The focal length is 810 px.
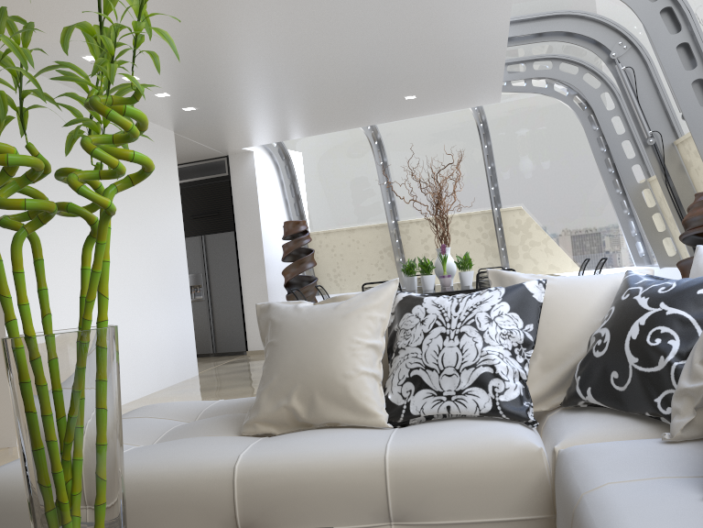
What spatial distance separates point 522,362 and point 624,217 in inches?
344

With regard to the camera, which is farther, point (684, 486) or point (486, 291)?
point (486, 291)

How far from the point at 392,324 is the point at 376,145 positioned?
8.94 meters

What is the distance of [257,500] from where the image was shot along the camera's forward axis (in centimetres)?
239

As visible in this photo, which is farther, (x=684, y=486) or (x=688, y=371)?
(x=688, y=371)

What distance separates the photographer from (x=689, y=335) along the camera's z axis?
230 cm

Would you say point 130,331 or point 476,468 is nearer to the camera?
point 476,468

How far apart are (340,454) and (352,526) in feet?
0.69

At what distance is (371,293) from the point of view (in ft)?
9.50

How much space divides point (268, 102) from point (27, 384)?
7477 millimetres

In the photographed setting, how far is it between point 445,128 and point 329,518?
952cm

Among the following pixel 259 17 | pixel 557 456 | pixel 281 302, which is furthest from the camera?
pixel 259 17

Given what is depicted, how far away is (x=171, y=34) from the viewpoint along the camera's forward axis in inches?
238

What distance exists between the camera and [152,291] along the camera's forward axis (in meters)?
8.57

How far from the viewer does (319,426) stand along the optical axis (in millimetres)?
2771

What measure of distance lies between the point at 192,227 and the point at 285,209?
141 cm

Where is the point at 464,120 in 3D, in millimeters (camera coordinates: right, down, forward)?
(1561, -1976, 11229)

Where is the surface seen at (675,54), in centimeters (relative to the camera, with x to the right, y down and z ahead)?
(244, -157, 613)

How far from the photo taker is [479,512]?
89.7 inches

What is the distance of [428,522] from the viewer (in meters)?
2.30

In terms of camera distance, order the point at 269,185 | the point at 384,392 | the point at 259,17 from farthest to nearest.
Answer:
the point at 269,185, the point at 259,17, the point at 384,392

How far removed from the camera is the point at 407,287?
906 centimetres

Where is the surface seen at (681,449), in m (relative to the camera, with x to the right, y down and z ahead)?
(0.79, 0.45, 1.94)
